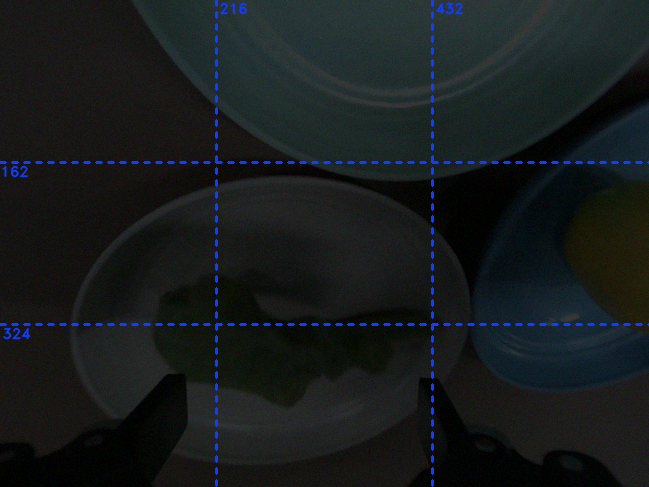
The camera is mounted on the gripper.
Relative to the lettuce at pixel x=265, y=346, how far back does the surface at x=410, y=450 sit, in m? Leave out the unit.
0.12
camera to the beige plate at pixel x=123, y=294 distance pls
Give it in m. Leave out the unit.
0.18
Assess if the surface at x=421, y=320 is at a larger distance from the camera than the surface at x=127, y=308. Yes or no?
Yes.
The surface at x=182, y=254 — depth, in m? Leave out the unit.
0.18
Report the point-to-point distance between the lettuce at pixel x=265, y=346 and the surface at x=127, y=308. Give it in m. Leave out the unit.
0.07
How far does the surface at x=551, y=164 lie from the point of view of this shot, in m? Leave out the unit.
0.17
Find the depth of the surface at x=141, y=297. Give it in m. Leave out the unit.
0.19
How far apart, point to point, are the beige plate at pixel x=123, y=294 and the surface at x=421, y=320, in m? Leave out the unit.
0.15
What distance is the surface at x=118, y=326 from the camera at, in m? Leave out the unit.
0.19
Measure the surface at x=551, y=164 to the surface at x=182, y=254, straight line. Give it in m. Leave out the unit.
0.17
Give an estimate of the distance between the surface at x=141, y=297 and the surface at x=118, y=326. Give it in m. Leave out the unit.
0.02
